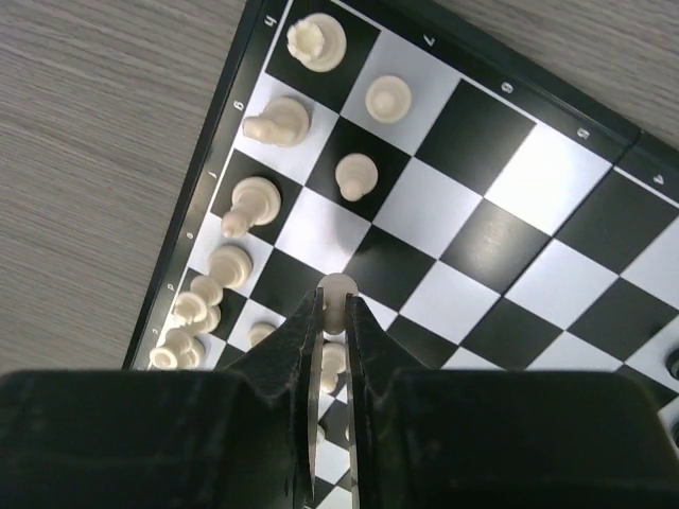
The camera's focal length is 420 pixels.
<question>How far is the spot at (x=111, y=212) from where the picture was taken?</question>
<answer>Around 20.7 cm</answer>
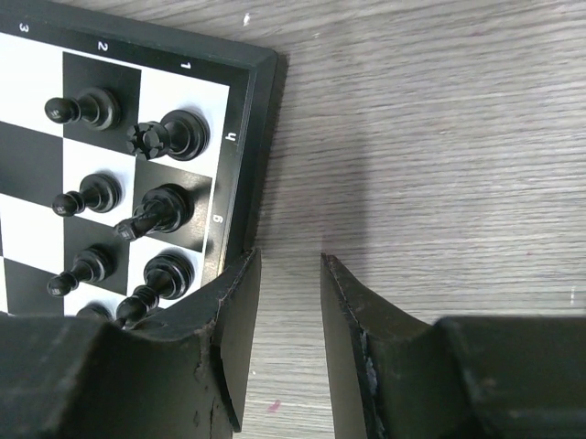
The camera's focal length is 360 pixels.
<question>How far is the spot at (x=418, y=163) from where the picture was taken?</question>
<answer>Around 13.2 cm</answer>
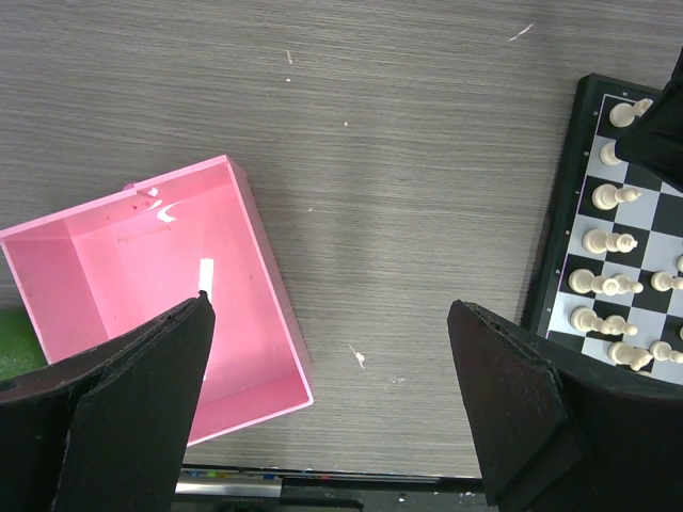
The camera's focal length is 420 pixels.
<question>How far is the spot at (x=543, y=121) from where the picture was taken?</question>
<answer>Around 33.8 cm</answer>
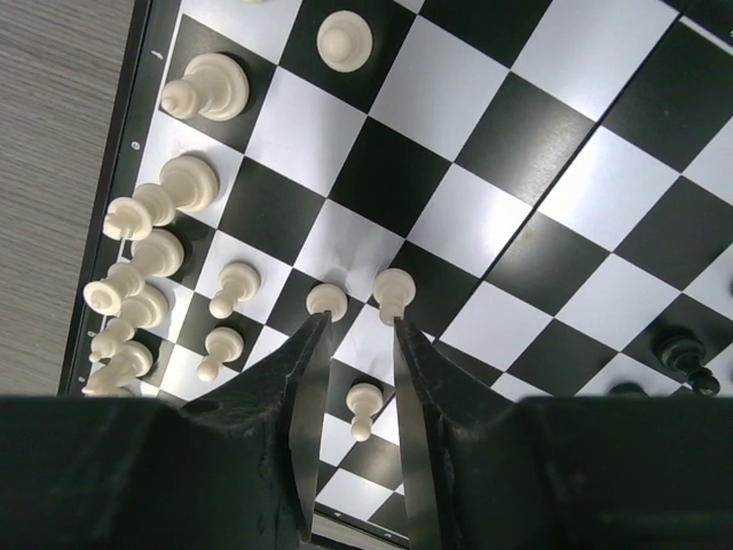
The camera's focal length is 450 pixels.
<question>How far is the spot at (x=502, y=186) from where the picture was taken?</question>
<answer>Around 14.8 cm</answer>
